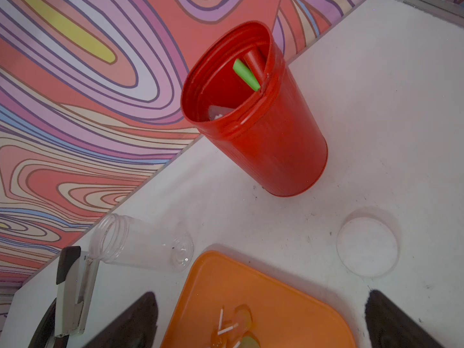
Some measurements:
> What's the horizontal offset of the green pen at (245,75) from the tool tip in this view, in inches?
I'd say 0.9 inches left.
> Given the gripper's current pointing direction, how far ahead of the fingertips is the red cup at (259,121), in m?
Roughly 0.120 meters ahead of the tips.
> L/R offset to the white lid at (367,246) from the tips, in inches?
Looks like 3.9 inches right.
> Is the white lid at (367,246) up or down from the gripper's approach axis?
Move down.
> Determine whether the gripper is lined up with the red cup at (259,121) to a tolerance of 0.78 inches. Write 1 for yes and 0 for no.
0
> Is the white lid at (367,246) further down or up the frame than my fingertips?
In the frame, the white lid at (367,246) appears further up.
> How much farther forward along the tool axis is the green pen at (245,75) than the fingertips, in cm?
Roughly 20.1 centimeters.
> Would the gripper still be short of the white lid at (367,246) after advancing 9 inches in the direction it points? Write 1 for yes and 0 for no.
0
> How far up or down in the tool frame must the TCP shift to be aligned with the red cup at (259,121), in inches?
Move the gripper 1.9 inches up.
